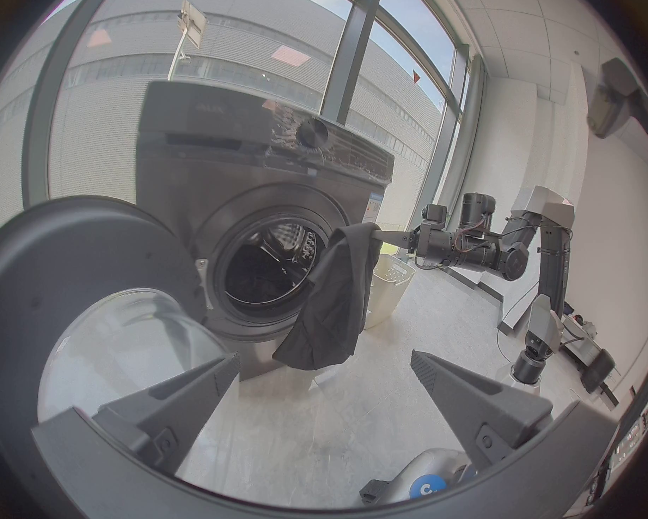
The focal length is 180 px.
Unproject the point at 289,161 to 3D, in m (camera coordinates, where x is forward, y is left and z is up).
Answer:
(0.317, 0.064, 0.183)

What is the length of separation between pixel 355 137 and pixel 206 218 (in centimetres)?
36.4

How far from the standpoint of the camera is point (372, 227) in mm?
311

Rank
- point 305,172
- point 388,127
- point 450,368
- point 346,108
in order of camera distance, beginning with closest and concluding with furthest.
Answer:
point 450,368 → point 305,172 → point 346,108 → point 388,127

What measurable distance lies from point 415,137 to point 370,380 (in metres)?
1.893

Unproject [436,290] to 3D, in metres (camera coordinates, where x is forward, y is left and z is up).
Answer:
(1.700, -1.163, -0.315)

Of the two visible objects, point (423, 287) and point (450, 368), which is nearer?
point (450, 368)

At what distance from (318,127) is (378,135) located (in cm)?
110.1

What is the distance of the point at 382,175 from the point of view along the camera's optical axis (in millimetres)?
472

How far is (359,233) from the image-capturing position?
0.965ft

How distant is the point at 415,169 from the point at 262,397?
210.2 cm

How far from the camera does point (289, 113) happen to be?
27.4cm

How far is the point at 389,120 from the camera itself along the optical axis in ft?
3.650

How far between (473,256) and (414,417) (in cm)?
74.9

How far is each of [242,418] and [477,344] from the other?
1.553 m

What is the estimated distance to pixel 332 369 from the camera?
0.731m

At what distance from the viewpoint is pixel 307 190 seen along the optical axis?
37.6cm

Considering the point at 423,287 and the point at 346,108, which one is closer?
the point at 346,108

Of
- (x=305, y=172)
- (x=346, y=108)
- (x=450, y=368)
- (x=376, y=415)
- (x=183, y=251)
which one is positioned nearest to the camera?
(x=450, y=368)

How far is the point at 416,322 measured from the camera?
45.99 inches

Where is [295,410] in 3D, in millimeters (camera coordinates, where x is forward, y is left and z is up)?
(535, 100, -541)

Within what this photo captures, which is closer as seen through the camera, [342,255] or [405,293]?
[342,255]

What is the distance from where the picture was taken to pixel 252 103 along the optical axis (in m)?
0.232
